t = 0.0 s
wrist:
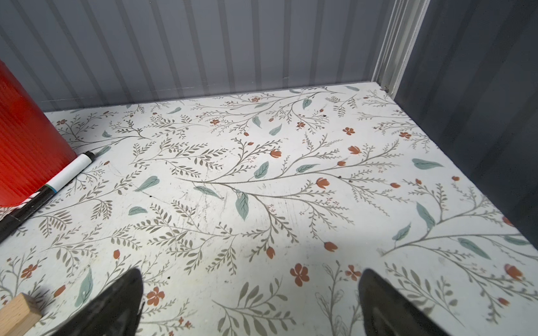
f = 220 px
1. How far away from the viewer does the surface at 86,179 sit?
27.8 cm
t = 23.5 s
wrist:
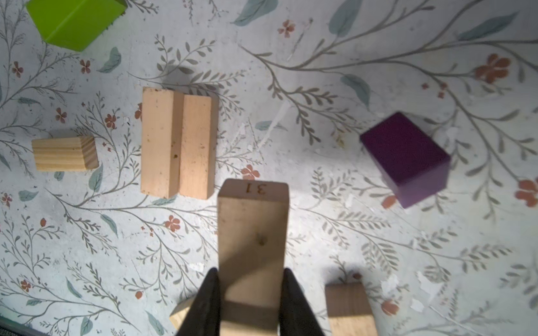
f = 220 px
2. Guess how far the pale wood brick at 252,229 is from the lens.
7.6 cm
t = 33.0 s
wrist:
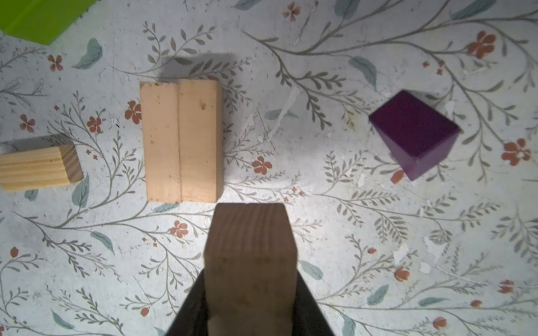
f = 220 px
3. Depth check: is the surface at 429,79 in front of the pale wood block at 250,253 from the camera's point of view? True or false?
false
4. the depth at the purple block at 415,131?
14.3 cm
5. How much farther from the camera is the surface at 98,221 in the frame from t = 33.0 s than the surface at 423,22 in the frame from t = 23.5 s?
4.4 cm
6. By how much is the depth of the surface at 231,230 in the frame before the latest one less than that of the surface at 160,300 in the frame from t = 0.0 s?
10.9 cm
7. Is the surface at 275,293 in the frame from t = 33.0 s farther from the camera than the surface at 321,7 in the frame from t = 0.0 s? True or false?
false
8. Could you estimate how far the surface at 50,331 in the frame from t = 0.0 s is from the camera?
17.1 cm
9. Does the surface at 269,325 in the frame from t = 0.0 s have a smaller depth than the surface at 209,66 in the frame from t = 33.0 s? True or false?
false
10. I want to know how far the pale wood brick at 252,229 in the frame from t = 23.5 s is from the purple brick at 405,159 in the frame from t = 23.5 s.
10.6 cm
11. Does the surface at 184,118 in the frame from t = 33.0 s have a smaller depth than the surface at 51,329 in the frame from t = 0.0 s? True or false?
true
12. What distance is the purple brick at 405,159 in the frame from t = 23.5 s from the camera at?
13.4 cm
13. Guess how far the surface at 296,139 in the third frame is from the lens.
16.4 cm
